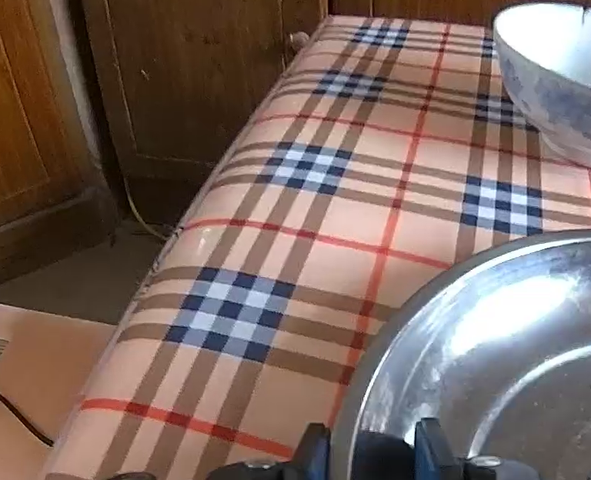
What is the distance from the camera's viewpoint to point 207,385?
19.4cm

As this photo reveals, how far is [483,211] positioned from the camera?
0.888 feet

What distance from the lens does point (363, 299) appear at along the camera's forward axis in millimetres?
227

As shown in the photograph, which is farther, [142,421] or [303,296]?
[303,296]

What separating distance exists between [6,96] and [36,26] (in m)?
0.116

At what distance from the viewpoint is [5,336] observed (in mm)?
420

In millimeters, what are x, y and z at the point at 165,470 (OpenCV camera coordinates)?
(-43, 71, 169)

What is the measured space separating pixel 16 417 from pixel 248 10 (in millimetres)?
545

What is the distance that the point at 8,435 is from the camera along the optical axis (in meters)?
0.345

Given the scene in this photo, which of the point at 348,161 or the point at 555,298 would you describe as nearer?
the point at 555,298

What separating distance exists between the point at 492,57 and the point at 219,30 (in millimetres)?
427

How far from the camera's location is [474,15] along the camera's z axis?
0.613m

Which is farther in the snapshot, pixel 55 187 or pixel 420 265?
pixel 55 187

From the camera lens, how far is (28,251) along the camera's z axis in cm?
95.3

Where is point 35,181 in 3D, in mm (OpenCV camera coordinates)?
(-437, -107, 894)

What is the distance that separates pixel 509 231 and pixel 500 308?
0.081 meters

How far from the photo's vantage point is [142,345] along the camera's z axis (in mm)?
212

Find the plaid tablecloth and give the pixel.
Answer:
(378, 212)
